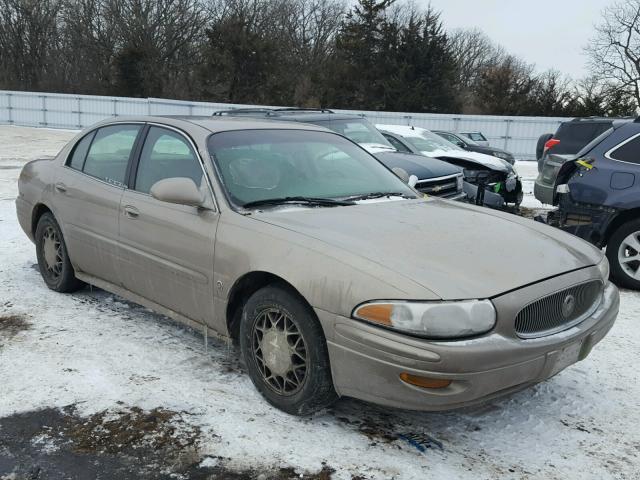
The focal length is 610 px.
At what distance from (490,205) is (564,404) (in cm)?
612

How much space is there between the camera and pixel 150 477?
2664 millimetres

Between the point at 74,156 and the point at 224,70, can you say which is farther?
the point at 224,70

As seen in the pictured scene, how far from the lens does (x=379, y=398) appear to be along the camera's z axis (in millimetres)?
2779

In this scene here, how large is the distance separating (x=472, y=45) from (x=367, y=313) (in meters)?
64.8

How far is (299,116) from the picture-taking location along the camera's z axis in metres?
9.05

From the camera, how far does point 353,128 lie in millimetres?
9430

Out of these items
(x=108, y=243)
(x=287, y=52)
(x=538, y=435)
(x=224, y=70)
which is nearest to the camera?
(x=538, y=435)

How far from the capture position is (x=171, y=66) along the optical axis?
41000 mm

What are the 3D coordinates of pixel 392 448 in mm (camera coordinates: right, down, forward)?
(351, 1009, 2939)

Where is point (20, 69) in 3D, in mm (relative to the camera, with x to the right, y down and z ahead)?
(-20685, -11775, 41938)

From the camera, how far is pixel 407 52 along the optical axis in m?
37.5

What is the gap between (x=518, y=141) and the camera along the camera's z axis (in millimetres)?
24734

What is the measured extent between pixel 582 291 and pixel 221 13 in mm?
47523

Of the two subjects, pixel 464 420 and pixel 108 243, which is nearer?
pixel 464 420

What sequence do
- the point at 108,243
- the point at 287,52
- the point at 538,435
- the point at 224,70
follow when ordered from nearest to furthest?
the point at 538,435, the point at 108,243, the point at 224,70, the point at 287,52

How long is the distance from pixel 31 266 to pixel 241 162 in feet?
10.6

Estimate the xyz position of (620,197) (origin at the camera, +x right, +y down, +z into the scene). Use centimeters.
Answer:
(286, -40, 579)

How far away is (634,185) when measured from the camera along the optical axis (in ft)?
18.9

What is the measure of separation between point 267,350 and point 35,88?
145 feet

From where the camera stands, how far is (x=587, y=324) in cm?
310

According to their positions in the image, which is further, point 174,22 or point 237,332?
point 174,22

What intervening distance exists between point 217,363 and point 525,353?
1944 millimetres
